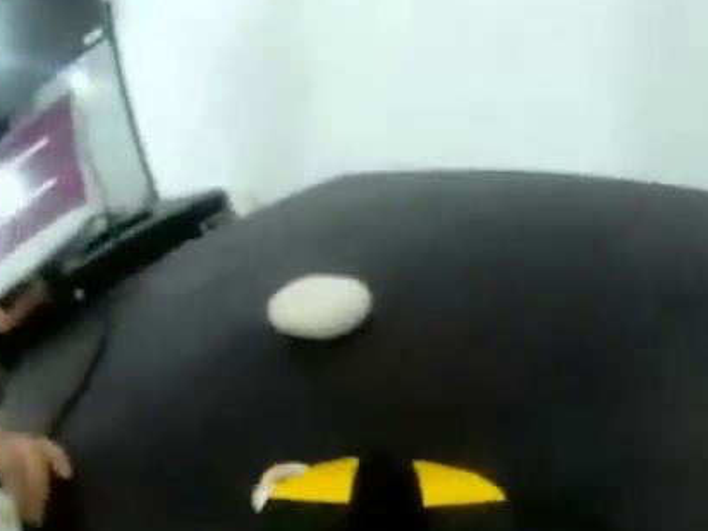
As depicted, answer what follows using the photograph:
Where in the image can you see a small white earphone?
(274, 478)

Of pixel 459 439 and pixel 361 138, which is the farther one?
pixel 361 138

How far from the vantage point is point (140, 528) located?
107mm

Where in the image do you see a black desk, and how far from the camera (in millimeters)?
(662,346), 119 millimeters

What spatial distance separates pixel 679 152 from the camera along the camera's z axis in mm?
276

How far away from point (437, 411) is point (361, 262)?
17.3 cm

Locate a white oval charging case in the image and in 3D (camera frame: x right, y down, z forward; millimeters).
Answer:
[318,306], at (-19, 22, 198)

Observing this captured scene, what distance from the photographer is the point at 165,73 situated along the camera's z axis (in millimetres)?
1211

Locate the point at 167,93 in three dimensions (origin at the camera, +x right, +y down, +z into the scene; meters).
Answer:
(-0.800, -0.736, 1.276)

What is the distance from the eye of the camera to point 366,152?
67.6cm

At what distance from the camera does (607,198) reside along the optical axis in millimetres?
290

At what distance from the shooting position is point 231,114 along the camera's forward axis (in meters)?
0.97

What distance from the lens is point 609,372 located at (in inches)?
4.74

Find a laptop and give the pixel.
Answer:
[52, 183]

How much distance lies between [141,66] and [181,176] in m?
0.67

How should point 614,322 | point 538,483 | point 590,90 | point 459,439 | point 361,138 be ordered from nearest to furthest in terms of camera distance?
point 538,483 < point 459,439 < point 614,322 < point 590,90 < point 361,138

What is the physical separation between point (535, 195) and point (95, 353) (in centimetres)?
47.8

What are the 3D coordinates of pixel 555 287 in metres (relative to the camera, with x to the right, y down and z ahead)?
(0.116, 0.011, 0.187)

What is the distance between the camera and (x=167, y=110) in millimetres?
1351

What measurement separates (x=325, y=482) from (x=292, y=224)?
16.21 inches

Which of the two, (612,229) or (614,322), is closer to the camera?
(614,322)
